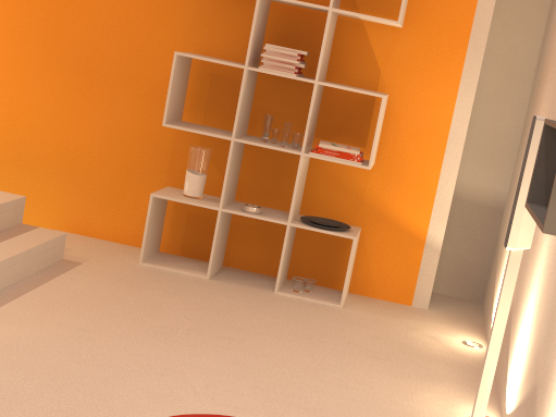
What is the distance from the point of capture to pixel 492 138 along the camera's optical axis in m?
6.04

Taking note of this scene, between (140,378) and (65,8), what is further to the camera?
(65,8)

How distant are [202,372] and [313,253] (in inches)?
75.5

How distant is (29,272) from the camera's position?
195 inches

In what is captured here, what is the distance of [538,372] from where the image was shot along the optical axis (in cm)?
343

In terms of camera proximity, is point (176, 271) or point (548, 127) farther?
point (176, 271)

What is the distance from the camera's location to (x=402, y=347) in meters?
4.87

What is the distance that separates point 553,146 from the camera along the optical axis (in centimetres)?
273

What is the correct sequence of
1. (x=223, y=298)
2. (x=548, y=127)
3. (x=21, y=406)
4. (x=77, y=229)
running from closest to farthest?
1. (x=548, y=127)
2. (x=21, y=406)
3. (x=223, y=298)
4. (x=77, y=229)

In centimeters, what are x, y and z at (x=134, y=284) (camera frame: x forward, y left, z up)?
(515, 75, -40)

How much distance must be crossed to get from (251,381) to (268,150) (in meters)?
2.05

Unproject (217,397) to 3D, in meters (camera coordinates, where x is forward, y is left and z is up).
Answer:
(3.77, 0.23, -0.73)

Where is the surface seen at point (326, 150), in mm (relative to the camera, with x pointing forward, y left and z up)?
(5324, -271, 318)

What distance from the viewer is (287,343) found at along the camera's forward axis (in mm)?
4611

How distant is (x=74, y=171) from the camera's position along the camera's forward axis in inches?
236

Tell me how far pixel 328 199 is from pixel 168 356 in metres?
1.91

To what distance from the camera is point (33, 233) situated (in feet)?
17.1

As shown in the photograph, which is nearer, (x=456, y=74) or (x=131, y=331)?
(x=131, y=331)

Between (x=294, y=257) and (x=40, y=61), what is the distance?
1.90 m

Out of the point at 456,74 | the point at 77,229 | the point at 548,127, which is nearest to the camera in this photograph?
the point at 548,127

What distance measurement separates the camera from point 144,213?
19.5ft

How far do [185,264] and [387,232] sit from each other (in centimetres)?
120

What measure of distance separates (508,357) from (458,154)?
5.39 feet
